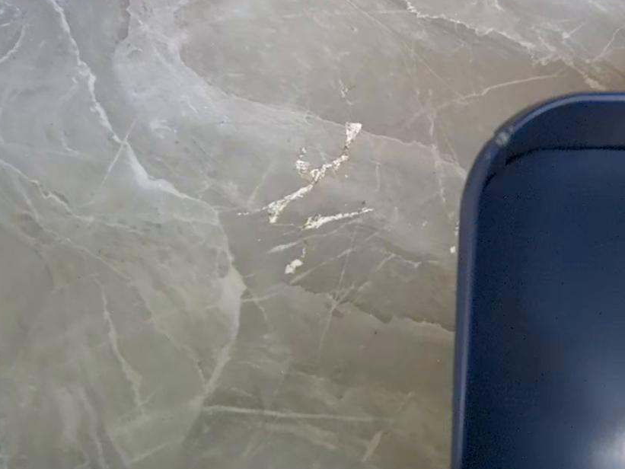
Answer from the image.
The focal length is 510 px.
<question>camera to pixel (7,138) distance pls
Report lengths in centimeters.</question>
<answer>Approx. 28.2 cm</answer>
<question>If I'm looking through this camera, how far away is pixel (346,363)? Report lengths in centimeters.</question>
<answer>Approx. 20.7 cm</answer>
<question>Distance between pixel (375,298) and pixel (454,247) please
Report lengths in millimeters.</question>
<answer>Approx. 40 mm</answer>
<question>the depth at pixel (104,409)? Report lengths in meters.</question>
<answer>Approx. 0.220 m</answer>
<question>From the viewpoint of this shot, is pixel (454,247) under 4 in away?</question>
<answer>No</answer>
